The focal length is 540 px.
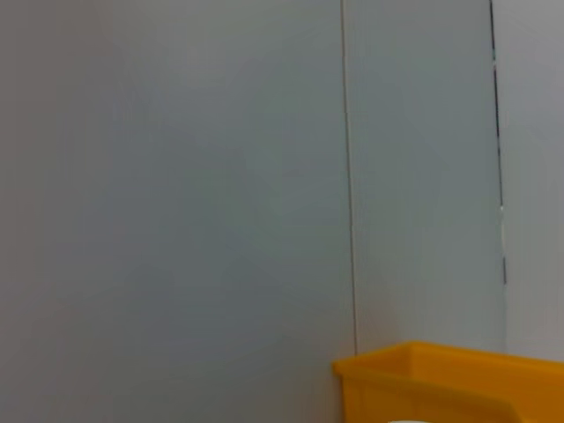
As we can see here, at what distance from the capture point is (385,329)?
610mm

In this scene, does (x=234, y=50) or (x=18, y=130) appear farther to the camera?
(x=234, y=50)

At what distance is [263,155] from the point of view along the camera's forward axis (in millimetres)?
483

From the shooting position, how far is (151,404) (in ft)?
1.287

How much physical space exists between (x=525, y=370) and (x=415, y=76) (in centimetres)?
36.5

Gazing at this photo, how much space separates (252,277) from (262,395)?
0.339 ft

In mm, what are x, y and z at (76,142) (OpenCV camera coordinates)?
(-133, -48, 360)

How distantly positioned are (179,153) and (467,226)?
0.498 meters

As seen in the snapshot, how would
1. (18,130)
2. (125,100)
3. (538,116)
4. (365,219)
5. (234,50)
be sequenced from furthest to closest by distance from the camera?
(538,116) → (365,219) → (234,50) → (125,100) → (18,130)

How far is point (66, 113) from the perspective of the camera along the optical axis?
35.6 centimetres

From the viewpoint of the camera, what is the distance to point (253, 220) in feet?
1.541

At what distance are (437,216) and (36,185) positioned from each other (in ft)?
1.687

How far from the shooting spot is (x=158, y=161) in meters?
0.404

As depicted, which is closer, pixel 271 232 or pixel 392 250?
pixel 271 232

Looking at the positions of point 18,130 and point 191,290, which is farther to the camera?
point 191,290

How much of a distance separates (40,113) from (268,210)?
20.8 centimetres

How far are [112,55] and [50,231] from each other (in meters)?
0.131

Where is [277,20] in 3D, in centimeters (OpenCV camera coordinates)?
(0.1, -18.0, 50.3)

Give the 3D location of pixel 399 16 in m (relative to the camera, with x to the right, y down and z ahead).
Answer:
(0.150, -0.239, 0.656)

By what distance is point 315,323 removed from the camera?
1.719 feet

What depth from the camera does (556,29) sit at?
0.792 metres

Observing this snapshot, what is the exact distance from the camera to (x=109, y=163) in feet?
1.236

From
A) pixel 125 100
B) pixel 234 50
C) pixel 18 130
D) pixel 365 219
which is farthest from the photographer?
pixel 365 219
